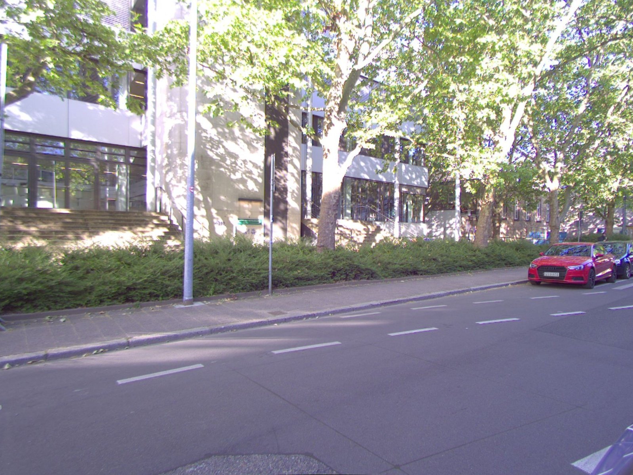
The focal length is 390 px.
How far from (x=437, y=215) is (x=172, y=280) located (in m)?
39.7

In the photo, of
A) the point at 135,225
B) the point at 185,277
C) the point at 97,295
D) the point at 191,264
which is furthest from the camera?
the point at 135,225

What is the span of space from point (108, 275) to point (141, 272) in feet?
2.02

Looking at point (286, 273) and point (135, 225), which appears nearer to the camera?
point (286, 273)

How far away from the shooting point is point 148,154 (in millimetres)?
16275

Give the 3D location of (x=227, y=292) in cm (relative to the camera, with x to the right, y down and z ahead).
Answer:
(-198, 118, 879)

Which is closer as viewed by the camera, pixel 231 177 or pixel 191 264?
pixel 191 264

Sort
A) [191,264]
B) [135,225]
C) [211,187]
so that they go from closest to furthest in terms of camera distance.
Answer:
[191,264] → [135,225] → [211,187]

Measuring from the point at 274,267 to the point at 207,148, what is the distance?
28.7 feet

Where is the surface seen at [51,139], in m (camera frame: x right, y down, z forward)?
(-14.11, -5.00, 21.19)

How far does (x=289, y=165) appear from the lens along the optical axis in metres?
19.5

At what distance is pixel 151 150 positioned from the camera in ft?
53.6

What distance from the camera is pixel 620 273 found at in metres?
16.2

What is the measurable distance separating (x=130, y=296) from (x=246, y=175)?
10877 millimetres

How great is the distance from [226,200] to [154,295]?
987cm

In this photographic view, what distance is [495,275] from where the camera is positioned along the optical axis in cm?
1423

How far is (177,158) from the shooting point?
54.5ft

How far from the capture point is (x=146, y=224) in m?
15.2

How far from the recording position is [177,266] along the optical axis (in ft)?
28.6

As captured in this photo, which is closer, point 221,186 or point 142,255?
point 142,255

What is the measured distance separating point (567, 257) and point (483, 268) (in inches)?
146

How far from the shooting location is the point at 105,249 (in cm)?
880

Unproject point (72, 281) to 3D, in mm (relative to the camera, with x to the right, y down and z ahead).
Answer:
(-4543, 790, 7429)
